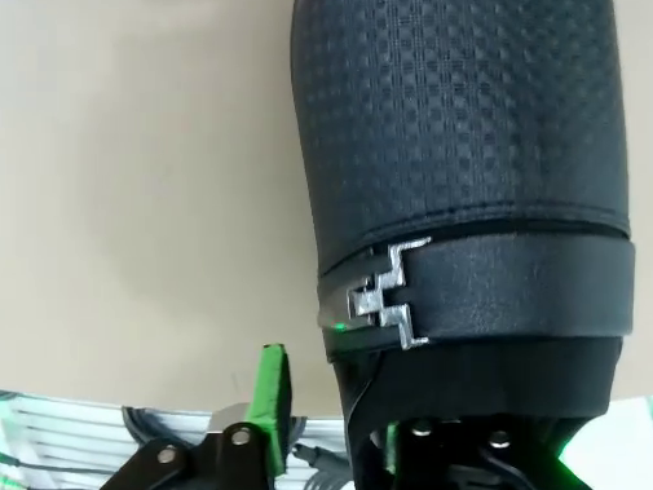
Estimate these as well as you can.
The estimated depth of pixel (603, 404) from the camera is 9.5 cm.
The additional distance from the camera to pixel (7, 410), beyond pixel (583, 84), is 33.4 cm.
How much farther pixel (308, 396) is than pixel (349, 114) from the camera: 11.3 cm.
The Euclidean distance from pixel (308, 396) to pixel (98, 344) measures 10.6 cm.
Looking at pixel (98, 344) and pixel (101, 83), what sits nearer the lens is pixel (101, 83).
The segment joining pixel (349, 114) and pixel (7, 410) has a length of 54.0 cm.
Measured in 3D, the distance from pixel (583, 84) to pixel (101, 83) is 14.8 cm.
